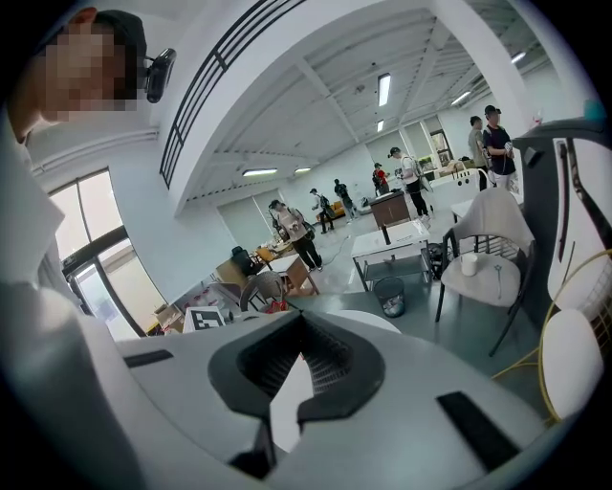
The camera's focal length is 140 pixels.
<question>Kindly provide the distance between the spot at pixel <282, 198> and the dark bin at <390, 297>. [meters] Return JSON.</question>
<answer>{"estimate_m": 5.43}</answer>
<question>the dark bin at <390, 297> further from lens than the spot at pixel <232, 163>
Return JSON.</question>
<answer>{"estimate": false}</answer>
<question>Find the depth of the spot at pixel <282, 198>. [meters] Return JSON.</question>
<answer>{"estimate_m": 5.70}</answer>
